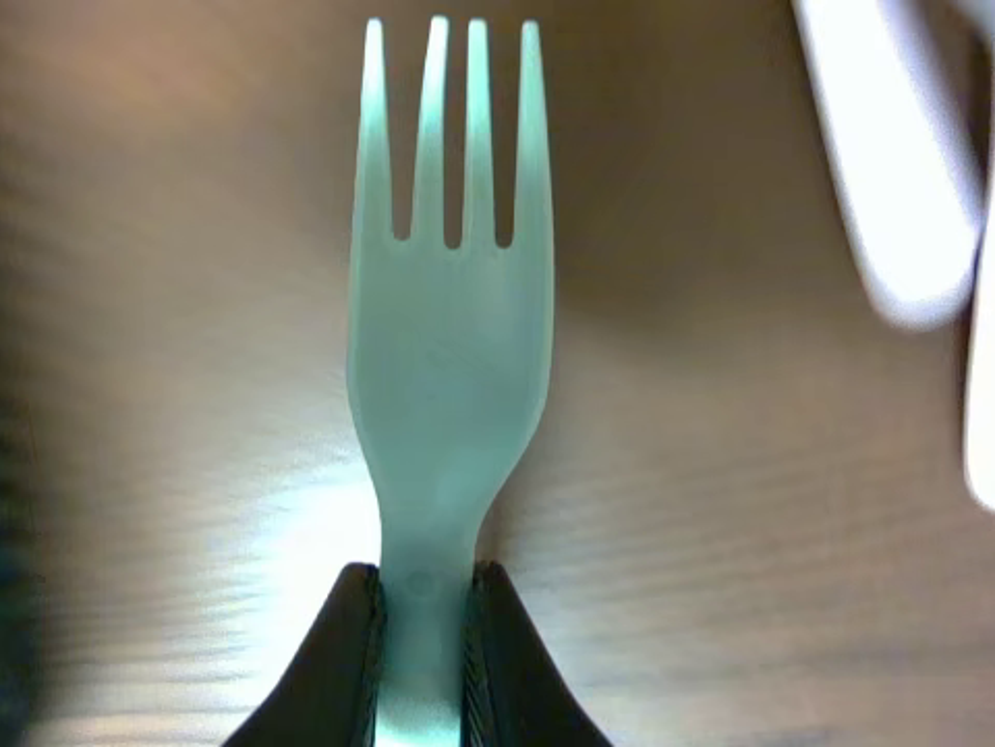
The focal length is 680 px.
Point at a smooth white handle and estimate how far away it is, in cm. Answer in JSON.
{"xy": [894, 133], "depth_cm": 14.3}
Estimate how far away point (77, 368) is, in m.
0.178
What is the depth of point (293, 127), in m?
0.161
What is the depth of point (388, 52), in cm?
15.6
